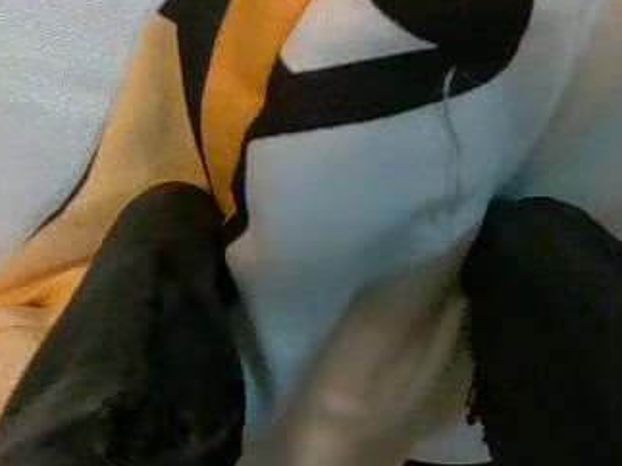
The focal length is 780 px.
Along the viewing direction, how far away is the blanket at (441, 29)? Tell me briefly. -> Close to 2.7 inches.
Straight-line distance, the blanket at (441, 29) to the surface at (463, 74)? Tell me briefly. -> Looks like 0.2 inches.
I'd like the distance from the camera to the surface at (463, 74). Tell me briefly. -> Depth: 2.8 inches.
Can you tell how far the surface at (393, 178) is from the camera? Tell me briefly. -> Maybe 3.0 inches.
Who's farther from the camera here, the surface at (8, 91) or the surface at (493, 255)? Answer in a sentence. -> I think the surface at (8, 91).
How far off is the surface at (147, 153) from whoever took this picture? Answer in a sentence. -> I'd say 3.7 inches.
